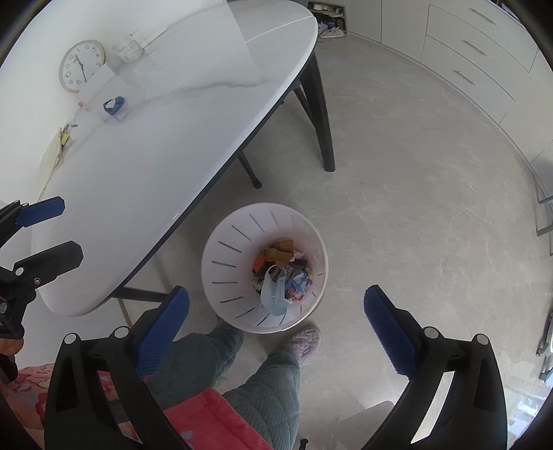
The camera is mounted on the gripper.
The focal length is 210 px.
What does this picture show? It shows a view from above of a white bin with rubbish in it on a grey floor next to a white table, with black and blue grippers at the edges and a person's legs below.
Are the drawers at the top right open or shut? Shut
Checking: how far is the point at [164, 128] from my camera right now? 0.245 meters.
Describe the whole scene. A white table with dark legs stands on a pale grey floor, with a few small items and a round clock face on or near it. A round white bin with slotted sides sits on the floor beside the table, holding a mix of crumpled items. Black gripper parts with blue tips reach in from the edges, and a person's legs in grey-green trousers are visible at the bottom.
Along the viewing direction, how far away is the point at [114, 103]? 0.327 meters.
